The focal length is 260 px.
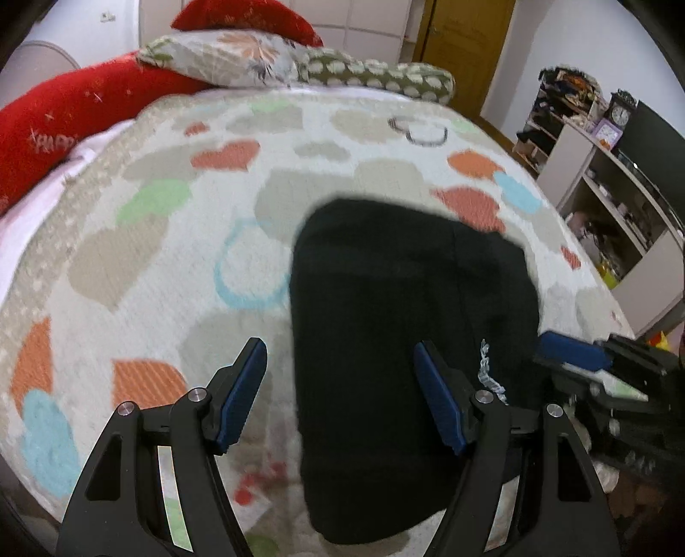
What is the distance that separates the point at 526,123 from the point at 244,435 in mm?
2507

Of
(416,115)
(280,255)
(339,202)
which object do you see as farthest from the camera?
(416,115)

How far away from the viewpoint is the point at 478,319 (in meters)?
0.130

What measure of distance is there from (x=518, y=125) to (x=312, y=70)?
2.528 meters

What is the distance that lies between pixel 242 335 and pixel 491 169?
1.352 feet

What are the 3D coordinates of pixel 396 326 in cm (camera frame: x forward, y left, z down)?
(12.0, -2.7, 2.2)

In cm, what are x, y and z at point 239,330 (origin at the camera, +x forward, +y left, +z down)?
(15.5, 6.2, 3.1)

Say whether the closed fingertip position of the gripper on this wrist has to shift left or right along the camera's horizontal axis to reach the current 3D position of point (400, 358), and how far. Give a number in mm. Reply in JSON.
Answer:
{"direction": "right", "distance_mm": 27}

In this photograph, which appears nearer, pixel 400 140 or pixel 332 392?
pixel 332 392

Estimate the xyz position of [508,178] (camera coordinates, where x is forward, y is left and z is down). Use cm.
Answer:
(33.6, -27.1, -16.4)

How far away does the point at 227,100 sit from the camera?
0.428 meters

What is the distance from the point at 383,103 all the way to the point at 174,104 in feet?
1.546

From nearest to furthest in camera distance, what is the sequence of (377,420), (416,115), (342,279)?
1. (377,420)
2. (342,279)
3. (416,115)

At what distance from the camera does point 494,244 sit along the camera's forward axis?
155 mm

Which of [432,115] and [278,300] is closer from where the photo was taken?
[278,300]

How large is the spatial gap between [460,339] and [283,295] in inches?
4.48

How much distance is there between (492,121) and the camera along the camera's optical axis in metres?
2.226

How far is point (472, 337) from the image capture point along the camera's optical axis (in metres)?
0.126

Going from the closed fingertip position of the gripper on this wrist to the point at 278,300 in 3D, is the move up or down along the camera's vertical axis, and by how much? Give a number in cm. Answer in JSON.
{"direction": "up", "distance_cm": 2.2}

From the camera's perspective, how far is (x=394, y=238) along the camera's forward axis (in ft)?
0.475

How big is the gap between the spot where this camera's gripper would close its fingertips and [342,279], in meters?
0.035

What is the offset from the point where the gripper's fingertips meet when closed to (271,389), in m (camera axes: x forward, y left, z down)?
(0.006, 0.038, 0.027)

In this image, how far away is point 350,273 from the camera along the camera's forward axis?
0.433 ft

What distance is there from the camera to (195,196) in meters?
0.232

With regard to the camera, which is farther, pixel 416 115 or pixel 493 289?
pixel 416 115

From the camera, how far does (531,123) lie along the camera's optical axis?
1.421m

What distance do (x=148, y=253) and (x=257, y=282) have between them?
11.0 cm
